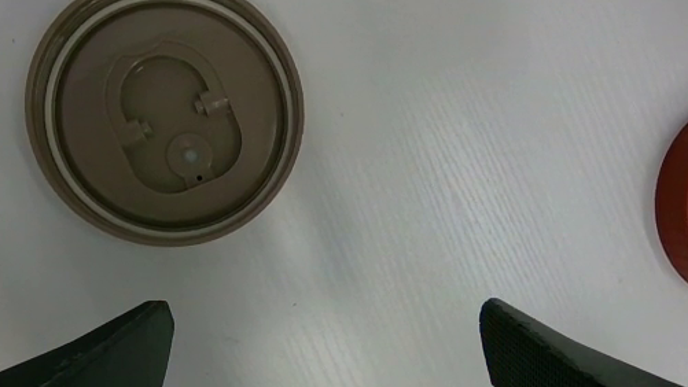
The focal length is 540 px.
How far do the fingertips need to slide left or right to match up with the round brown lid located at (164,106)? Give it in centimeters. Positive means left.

7

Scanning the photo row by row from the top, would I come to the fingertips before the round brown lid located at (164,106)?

no

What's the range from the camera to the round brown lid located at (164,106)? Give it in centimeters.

24

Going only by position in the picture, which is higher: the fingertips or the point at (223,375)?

the fingertips

